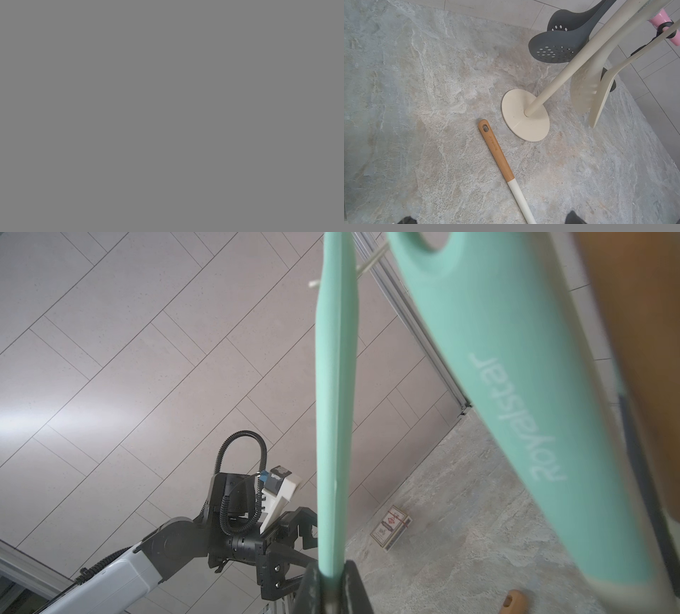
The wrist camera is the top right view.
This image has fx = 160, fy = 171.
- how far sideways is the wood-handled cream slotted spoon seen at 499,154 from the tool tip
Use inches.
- Right by 0.5 inches
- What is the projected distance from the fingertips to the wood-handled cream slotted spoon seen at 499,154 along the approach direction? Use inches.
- 7.4 inches
